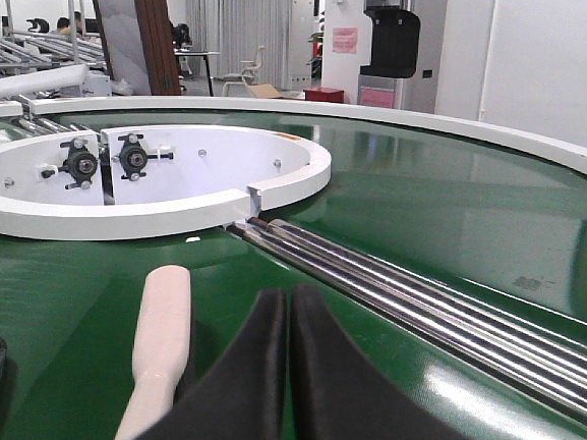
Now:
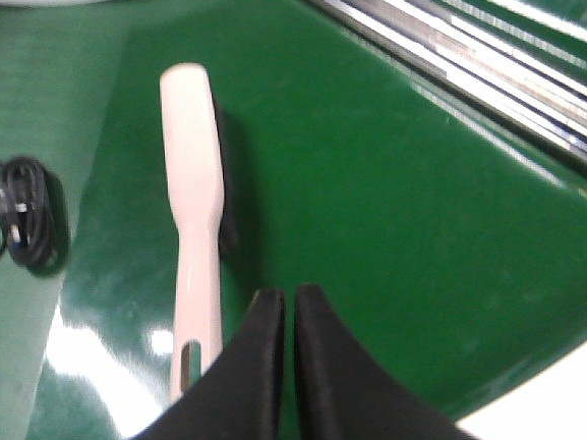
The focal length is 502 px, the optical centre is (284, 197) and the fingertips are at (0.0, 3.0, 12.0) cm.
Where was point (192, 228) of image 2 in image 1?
[151, 374]
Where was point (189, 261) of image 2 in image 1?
[142, 394]
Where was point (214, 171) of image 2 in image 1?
[182, 336]
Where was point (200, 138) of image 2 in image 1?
[175, 311]
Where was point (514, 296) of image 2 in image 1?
out of view
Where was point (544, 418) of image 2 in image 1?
out of view
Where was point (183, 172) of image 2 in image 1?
[152, 333]
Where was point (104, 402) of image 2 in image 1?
out of view
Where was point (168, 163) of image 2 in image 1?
[138, 329]
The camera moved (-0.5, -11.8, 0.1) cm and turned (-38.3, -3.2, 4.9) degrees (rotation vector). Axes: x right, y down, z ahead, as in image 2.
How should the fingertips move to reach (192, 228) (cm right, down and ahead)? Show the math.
In image 1: (151, 374)
Lens distortion: small
With the camera's turn undone = (151, 374) rotated by (38.3, 3.2, -4.9) degrees = (183, 35)
Shift in y = 35 - 228 = -193 px
Pixels from centre = 35 - 197 = -162 px
Depth = (focal length * move down - pixels from centre * move ahead) / shift = (502 * (-11.8) - (-162) * 0.1) / (-193) = (-5923.6 - (-16.2)) / (-193) = -5907.4 / (-193) = 30.6 cm
Right of the camera = (x - centre x) * depth / focal length = (192 - 284) * 30.6 / 502 = -5.6 cm
Down from the camera = (y - centre y) * depth / focal length = (228 - 197) * 30.6 / 502 = 1.9 cm
From the fingertips = (right, down, depth) - fingertips = (-5.6, 1.9, 30.6) - (0.0, 3.0, 12.0) = (-5.6, -1.1, 18.6) cm
Would closing now pinch that exact spot? no
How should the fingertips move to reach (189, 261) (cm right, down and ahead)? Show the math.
In image 1: (142, 394)
Lens distortion: small
With the camera's turn undone = (142, 394) rotated by (38.3, 3.2, -4.9) degrees = (179, 55)
Shift in y = 55 - 261 = -206 px
Pixels from centre = 55 - 197 = -142 px
Depth = (focal length * move down - pixels from centre * move ahead) / shift = (502 * (-11.8) - (-142) * 0.1) / (-206) = (-5923.6 - (-14.2)) / (-206) = -5909.4 / (-206) = 28.7 cm
Right of the camera = (x - centre x) * depth / focal length = (189 - 284) * 28.7 / 502 = -5.4 cm
Down from the camera = (y - centre y) * depth / focal length = (261 - 197) * 28.7 / 502 = 3.7 cm
From the fingertips = (right, down, depth) - fingertips = (-5.4, 3.7, 28.7) - (0.0, 3.0, 12.0) = (-5.4, 0.7, 16.7) cm
Would closing now pinch that exact spot? no
